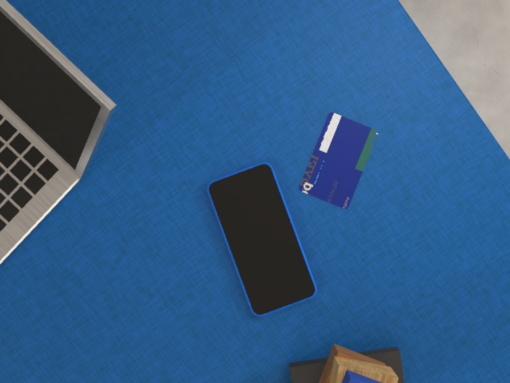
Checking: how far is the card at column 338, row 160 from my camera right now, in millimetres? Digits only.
1056
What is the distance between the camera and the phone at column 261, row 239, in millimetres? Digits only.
1049
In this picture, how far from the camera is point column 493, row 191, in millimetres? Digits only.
1057
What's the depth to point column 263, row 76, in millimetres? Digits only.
1056
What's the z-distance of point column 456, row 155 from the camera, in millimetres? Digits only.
1056
